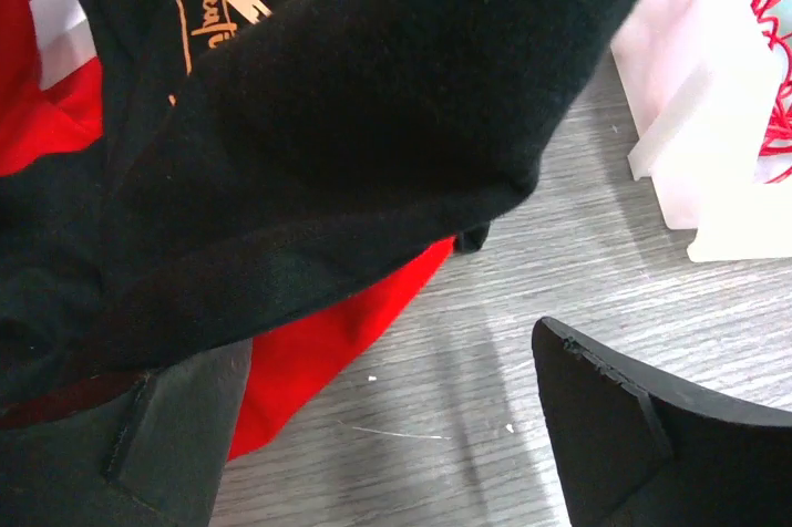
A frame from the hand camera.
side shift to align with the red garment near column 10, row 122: Left 6 inches
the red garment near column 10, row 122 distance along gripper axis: 3 inches
